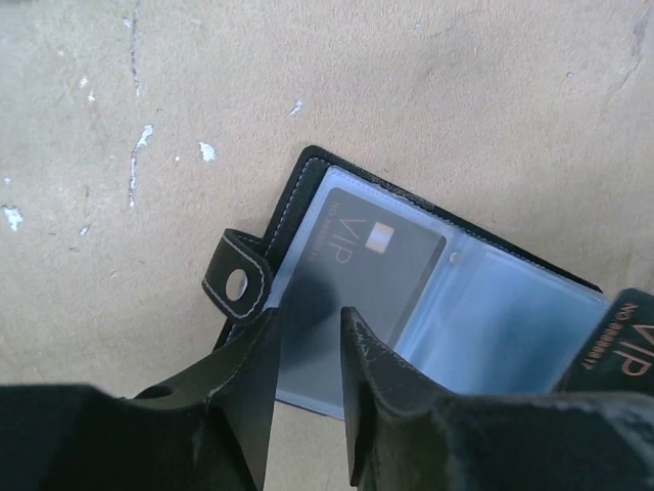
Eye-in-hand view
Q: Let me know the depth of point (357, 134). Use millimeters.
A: 155 millimeters
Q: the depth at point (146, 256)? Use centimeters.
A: 15.0 centimeters
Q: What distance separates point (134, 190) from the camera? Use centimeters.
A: 14.4 centimeters
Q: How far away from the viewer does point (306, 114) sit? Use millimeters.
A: 150 millimeters
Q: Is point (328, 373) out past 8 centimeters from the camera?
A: Yes
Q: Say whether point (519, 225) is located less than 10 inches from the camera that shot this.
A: Yes
